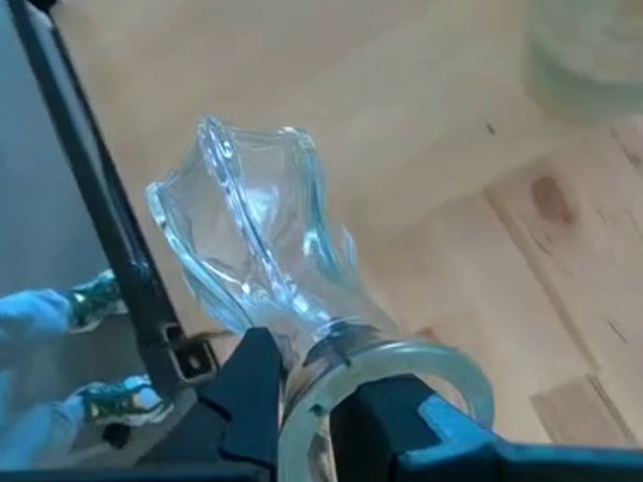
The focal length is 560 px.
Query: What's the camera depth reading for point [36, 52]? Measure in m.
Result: 0.254
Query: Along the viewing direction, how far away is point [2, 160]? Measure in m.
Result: 1.495
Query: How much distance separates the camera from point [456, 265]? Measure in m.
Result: 0.372
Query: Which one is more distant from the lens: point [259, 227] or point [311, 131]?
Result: point [311, 131]
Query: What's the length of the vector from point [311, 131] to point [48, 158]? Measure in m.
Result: 1.423
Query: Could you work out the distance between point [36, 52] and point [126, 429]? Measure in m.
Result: 1.263
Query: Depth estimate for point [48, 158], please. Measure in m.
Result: 1.449
